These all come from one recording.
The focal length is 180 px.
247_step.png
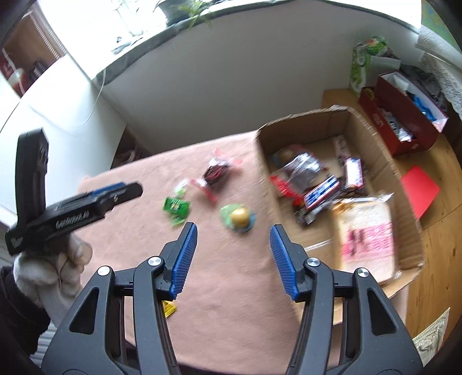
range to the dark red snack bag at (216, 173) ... 27.4 cm
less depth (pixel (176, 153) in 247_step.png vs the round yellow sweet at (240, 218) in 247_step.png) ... The round yellow sweet at (240, 218) in 247_step.png
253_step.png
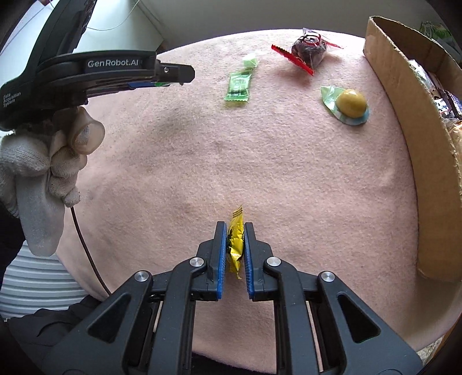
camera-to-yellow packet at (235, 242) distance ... 10.5 cm
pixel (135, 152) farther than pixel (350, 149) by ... 7.2 cm
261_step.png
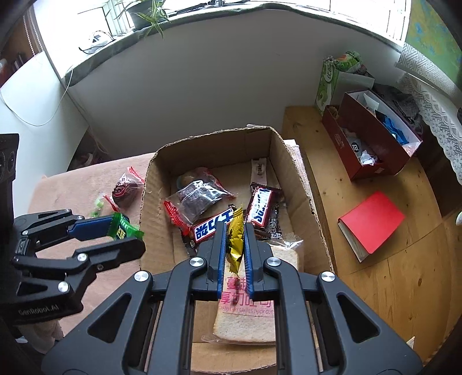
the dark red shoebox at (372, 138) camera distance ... 43.6 cm
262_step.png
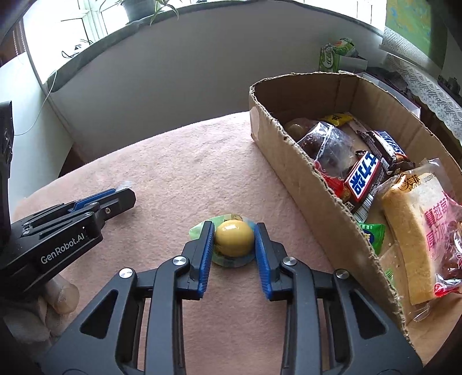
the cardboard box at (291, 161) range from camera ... 10.3 cm
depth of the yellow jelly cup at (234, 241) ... 10.8 cm
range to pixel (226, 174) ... 16.5 cm
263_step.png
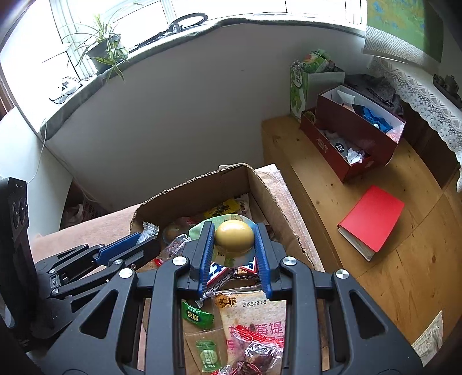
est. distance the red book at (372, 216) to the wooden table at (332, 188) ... 16.8 cm
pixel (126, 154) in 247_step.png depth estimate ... 83.6 cm
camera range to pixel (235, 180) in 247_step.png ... 29.1 cm
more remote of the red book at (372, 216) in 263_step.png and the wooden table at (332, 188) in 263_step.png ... The wooden table
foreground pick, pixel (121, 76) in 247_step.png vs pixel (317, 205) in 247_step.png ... Pixel (317, 205) in 247_step.png
